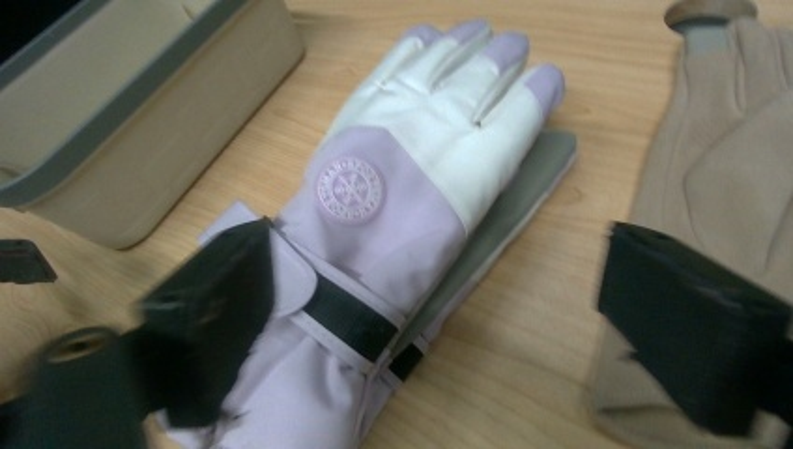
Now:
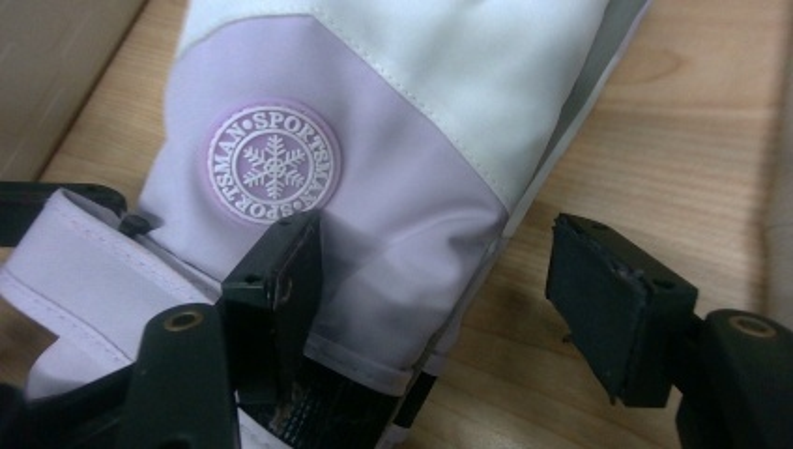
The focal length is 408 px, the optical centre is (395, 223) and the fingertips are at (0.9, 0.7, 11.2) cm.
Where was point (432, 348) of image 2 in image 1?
[421, 329]
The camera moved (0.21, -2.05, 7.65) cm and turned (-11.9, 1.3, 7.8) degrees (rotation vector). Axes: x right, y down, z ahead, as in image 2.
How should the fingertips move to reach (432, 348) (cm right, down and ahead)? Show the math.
Same point in image 1: (421, 329)
Lens distortion: small
Corrected for the turn = (421, 329) rotated by (11.9, -1.3, -7.8) degrees = (419, 238)
Parallax in y = 238 - 348 = -110 px
Pixels from centre = 238 - 223 = 15 px
Depth = (focal length * move down - pixels from centre * move ahead) / parallax = (408 * (-2.05) - 15 * 7.65) / (-110) = (-836.4 - 114.75) / (-110) = -951.15 / (-110) = 8.6 cm
Right of the camera = (x - centre x) * depth / focal length = (432 - 395) * 8.6 / 408 = 0.8 cm
Down from the camera = (y - centre y) * depth / focal length = (348 - 223) * 8.6 / 408 = 2.6 cm
From the fingertips = (right, down, depth) - fingertips = (0.8, 2.6, 8.6) - (0.9, 0.7, 11.2) = (-0.1, 1.9, -2.6) cm
Is that point where the fingertips would close? maybe
